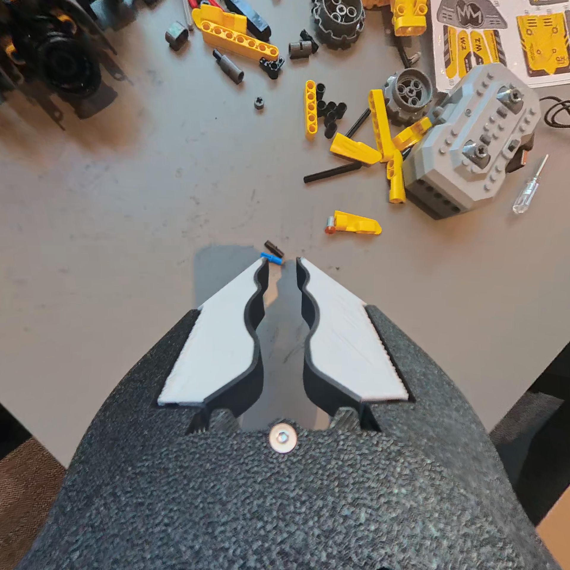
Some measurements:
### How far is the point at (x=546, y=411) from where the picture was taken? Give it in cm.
I'd estimate 21.6 centimetres.

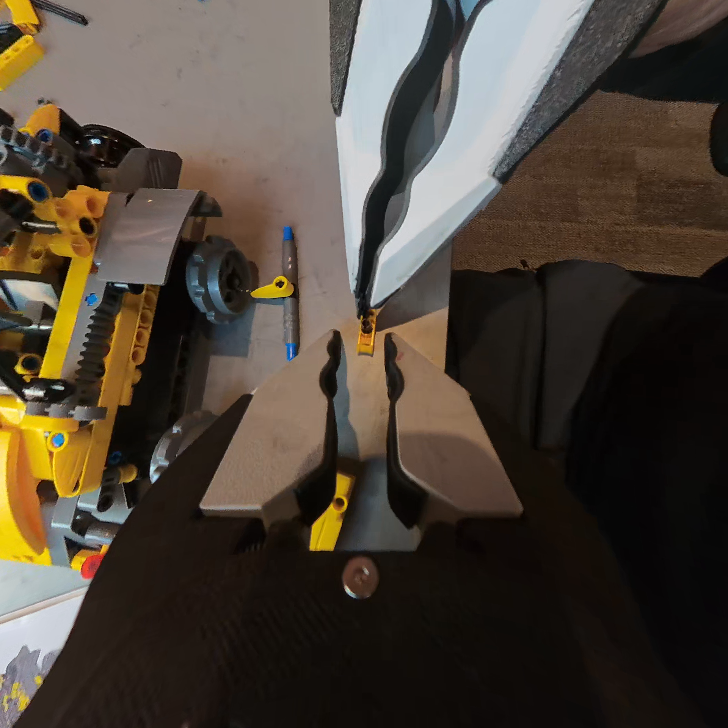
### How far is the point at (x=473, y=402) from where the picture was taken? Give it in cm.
I'd estimate 9.2 centimetres.

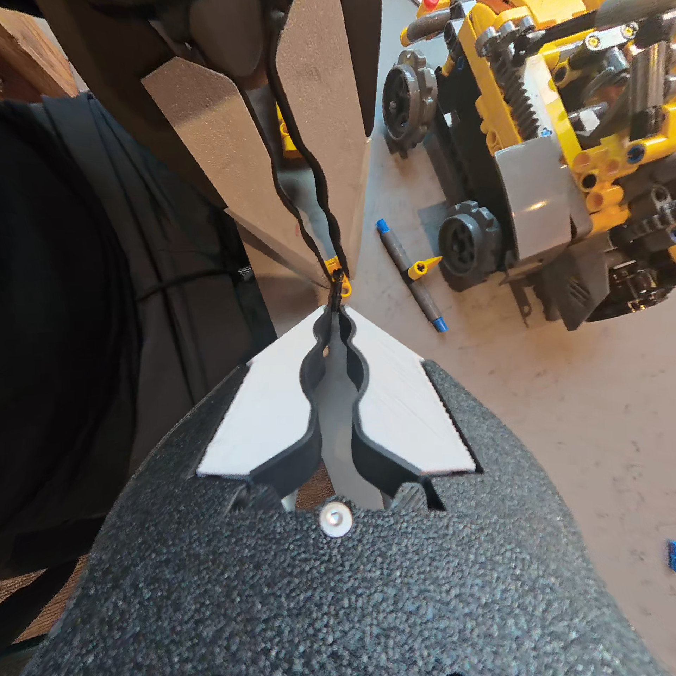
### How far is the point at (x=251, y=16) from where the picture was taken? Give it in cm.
I'd estimate 9.5 centimetres.

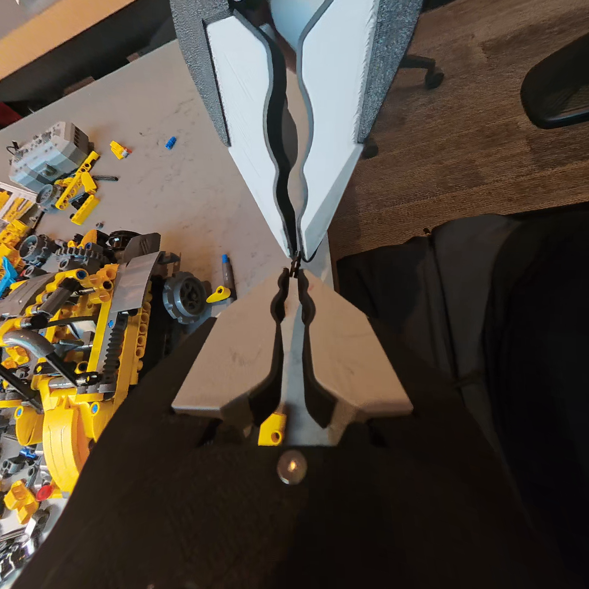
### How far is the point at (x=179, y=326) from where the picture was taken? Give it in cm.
I'd estimate 20.6 centimetres.

